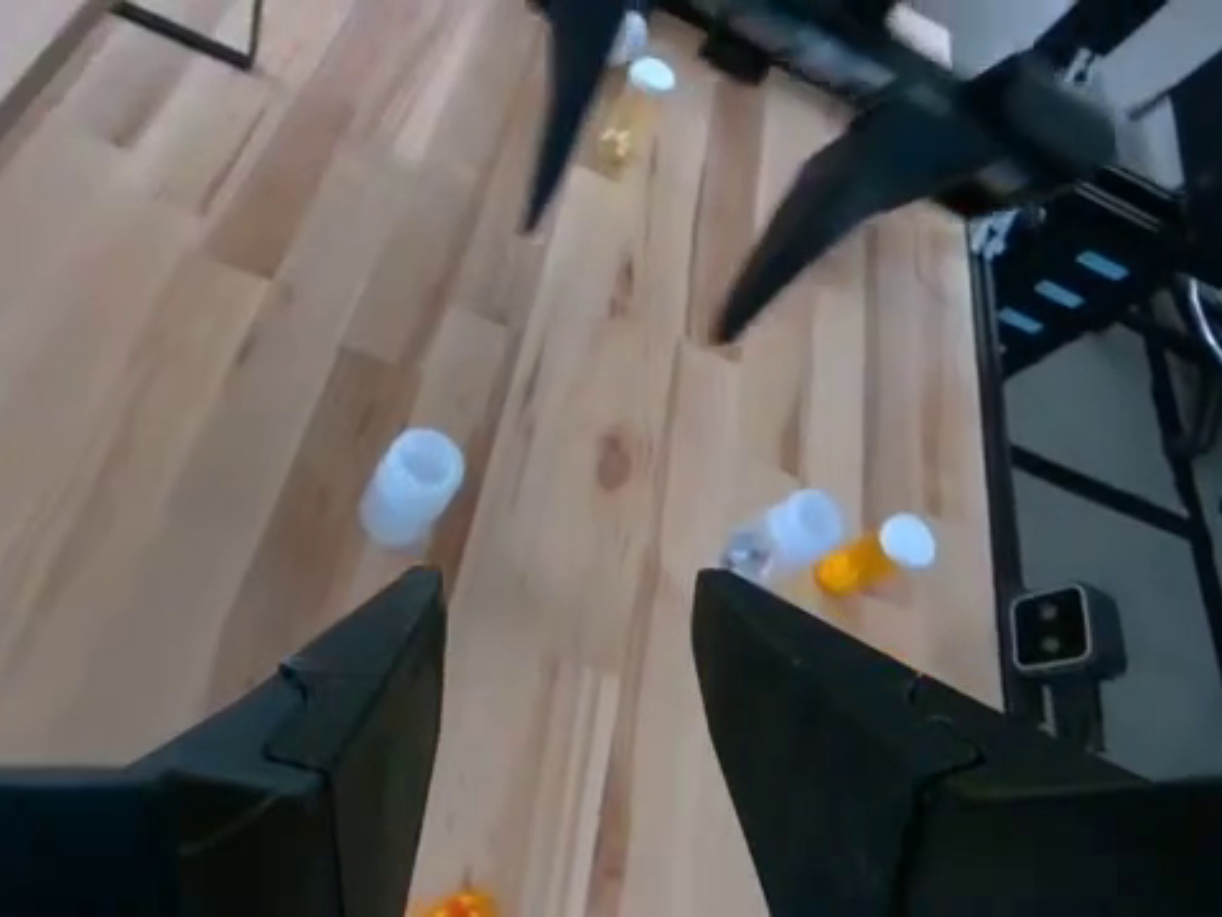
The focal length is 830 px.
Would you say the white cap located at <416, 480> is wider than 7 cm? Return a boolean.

false

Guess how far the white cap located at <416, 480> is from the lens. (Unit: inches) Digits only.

13.2

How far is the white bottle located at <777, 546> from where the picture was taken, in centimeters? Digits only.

40.0

